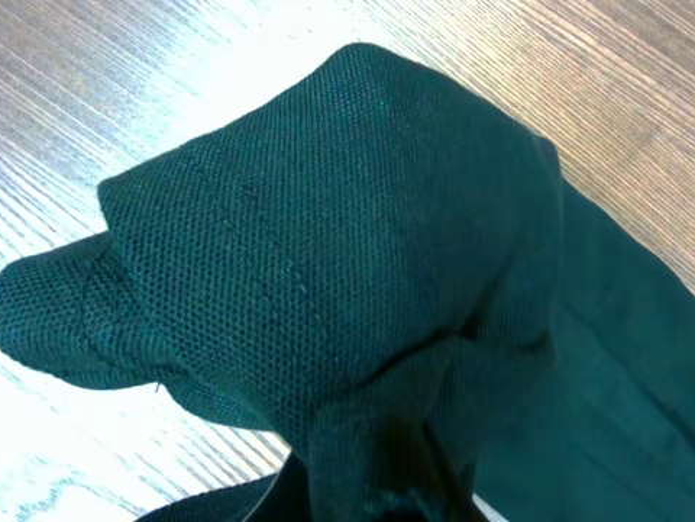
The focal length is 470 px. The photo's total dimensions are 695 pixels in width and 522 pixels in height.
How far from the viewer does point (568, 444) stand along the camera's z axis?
0.242 m

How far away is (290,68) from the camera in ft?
0.797

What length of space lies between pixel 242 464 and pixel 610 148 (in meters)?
0.255

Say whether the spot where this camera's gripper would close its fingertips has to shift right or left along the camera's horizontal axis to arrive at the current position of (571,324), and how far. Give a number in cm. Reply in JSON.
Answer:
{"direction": "right", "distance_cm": 11.4}

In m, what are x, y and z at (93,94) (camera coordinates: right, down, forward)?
(-0.130, -0.085, 0.247)

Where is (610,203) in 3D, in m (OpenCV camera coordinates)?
(0.138, -0.030, 0.239)

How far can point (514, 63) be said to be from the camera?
0.785 feet

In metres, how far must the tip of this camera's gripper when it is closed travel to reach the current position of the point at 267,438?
0.172

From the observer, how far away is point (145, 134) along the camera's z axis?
24.6 centimetres

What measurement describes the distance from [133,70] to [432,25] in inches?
6.10

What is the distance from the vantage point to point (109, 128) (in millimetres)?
247

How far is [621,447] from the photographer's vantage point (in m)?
0.244

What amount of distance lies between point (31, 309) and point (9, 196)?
0.645 feet

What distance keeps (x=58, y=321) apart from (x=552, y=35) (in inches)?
9.98

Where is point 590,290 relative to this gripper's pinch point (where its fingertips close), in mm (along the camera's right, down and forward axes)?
(124, -18, 145)

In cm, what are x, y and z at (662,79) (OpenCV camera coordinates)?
(16.6, -9.6, 23.7)

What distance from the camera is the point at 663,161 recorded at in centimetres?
23.8

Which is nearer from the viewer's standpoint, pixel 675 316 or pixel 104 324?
pixel 104 324

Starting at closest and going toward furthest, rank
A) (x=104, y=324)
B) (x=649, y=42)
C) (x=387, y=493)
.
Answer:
(x=387, y=493), (x=104, y=324), (x=649, y=42)

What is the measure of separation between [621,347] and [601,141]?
4.33 inches

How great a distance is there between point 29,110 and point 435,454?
27.2 centimetres

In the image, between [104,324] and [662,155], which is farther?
[662,155]

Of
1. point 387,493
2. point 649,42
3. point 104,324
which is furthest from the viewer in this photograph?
point 649,42

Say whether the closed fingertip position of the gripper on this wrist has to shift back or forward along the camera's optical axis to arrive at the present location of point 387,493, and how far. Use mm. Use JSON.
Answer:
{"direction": "back", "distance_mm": 35}

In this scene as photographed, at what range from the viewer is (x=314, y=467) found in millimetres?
68

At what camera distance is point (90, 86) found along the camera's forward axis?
24.7 centimetres
